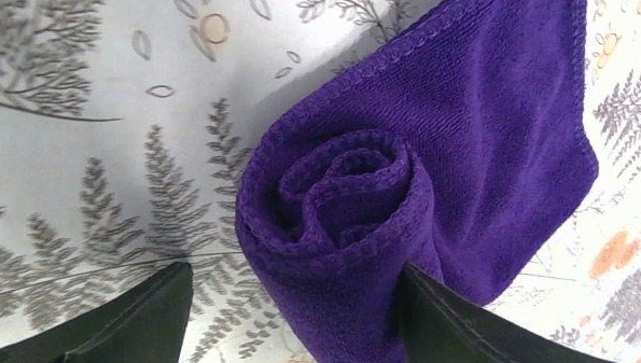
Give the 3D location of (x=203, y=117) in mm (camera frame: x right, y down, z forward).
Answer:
(-33, -18, 130)

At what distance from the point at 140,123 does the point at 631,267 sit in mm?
443

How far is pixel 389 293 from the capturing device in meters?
0.141

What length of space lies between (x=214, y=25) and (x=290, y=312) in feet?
0.278

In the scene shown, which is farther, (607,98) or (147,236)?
(607,98)

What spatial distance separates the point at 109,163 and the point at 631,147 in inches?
12.18

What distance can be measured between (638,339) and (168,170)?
624 mm

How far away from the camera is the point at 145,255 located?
13.7cm

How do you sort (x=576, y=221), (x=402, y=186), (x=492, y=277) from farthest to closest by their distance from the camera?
(x=576, y=221), (x=492, y=277), (x=402, y=186)

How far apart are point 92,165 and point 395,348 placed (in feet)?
0.366

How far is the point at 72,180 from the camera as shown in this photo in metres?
0.116

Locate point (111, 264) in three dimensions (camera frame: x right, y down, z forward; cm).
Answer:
(-6.1, 2.4, 13.2)

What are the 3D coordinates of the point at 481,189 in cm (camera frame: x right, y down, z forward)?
(6.7, 0.3, 19.6)

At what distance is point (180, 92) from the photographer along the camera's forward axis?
0.405 ft

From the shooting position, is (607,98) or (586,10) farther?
(607,98)

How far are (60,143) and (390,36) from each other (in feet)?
0.342

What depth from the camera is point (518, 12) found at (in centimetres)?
17.1

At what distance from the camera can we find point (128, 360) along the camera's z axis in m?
0.092

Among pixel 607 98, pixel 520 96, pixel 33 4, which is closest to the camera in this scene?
pixel 33 4

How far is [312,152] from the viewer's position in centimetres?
14.3

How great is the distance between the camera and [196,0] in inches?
4.59

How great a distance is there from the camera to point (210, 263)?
0.498 ft

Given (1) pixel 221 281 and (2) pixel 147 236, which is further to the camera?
(1) pixel 221 281
